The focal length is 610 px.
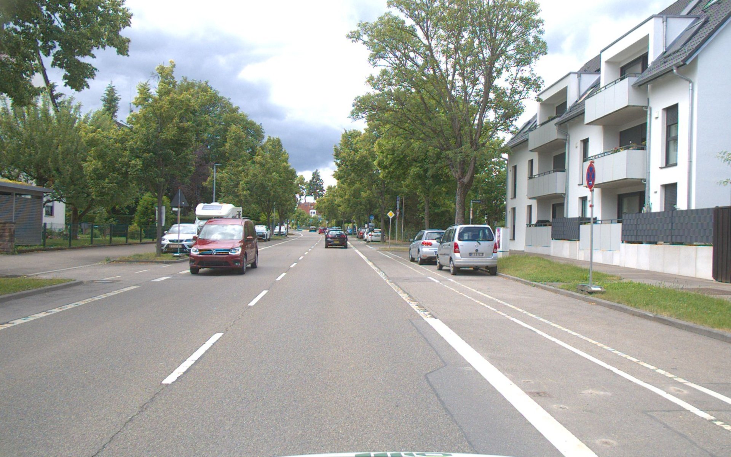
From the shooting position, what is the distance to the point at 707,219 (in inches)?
741

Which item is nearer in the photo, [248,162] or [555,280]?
[555,280]

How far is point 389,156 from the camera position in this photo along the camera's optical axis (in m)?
41.4

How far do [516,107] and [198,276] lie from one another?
1936 cm

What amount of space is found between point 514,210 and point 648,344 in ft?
119

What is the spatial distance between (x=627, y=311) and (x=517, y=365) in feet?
18.9

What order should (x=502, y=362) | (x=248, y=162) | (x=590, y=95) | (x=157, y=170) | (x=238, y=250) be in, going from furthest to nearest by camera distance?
1. (x=248, y=162)
2. (x=590, y=95)
3. (x=157, y=170)
4. (x=238, y=250)
5. (x=502, y=362)

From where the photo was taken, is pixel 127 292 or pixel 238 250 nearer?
pixel 127 292

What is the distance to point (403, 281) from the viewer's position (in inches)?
716

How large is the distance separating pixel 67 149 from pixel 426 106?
61.9ft

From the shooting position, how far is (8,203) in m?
26.7

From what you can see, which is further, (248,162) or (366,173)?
(366,173)

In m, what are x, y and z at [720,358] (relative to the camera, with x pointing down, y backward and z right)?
(1.57, -7.57, 4.29)

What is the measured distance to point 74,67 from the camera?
48.5ft

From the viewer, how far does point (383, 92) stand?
103ft

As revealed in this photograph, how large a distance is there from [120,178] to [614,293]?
20311 millimetres

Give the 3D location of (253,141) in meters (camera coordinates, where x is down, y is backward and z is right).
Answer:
(-7.93, -61.12, -11.69)

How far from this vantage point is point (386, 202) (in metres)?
68.4

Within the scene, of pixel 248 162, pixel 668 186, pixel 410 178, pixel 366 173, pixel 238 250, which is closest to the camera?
pixel 238 250

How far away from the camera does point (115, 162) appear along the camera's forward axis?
85.3 ft

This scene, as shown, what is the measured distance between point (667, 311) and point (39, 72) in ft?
49.8

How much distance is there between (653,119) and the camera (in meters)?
24.6

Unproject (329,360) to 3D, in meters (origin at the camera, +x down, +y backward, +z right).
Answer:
(1.52, -7.21, -0.50)
